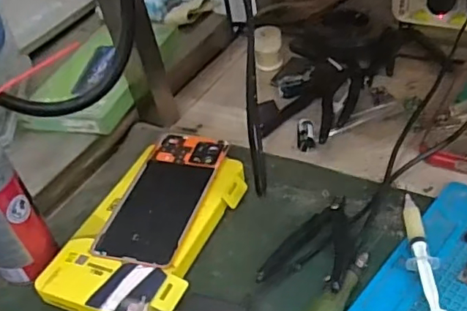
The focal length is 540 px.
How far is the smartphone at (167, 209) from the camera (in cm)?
49.0
